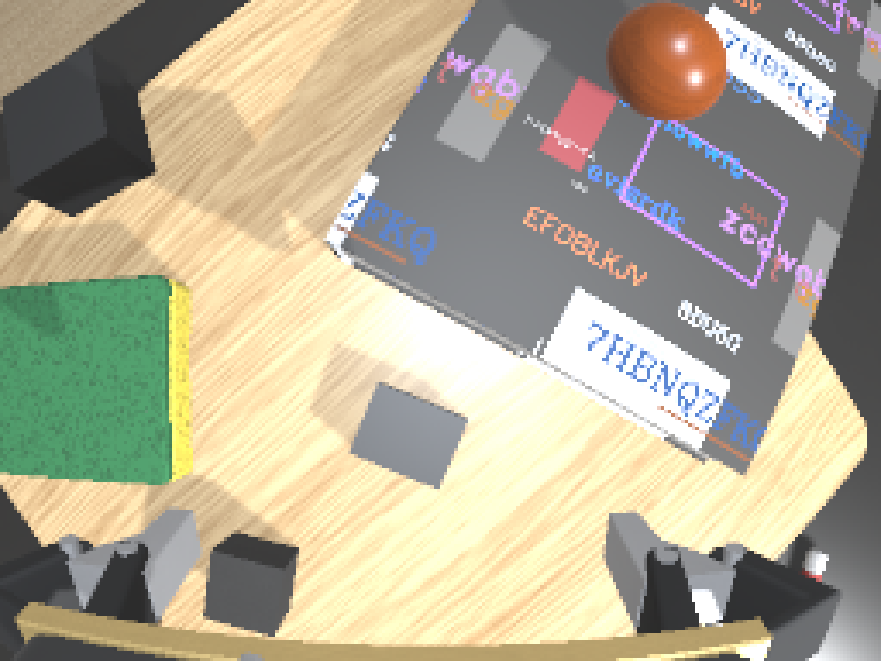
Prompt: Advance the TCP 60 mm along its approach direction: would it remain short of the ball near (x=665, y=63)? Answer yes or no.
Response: No

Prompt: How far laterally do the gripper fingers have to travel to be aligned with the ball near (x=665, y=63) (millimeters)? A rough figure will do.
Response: 74 mm to the right

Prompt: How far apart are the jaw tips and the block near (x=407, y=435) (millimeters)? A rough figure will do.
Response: 68 mm

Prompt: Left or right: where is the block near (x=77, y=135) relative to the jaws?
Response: Left

